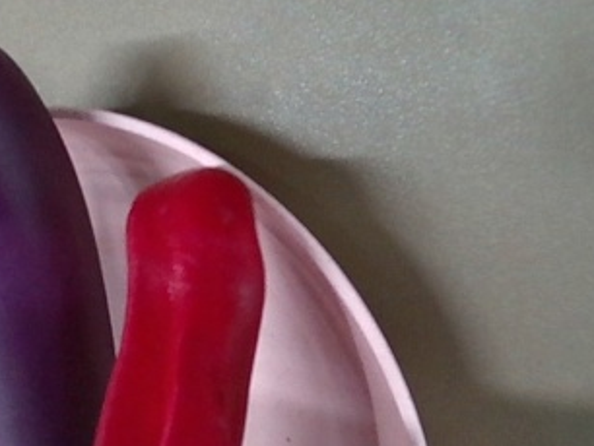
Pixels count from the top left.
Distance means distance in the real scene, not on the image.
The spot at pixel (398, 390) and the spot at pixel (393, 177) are 52 millimeters apart.
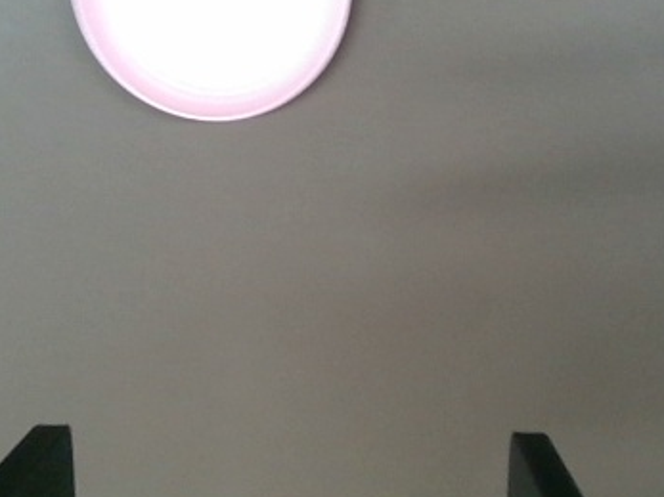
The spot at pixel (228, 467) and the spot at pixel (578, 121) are 425 millimeters apart.
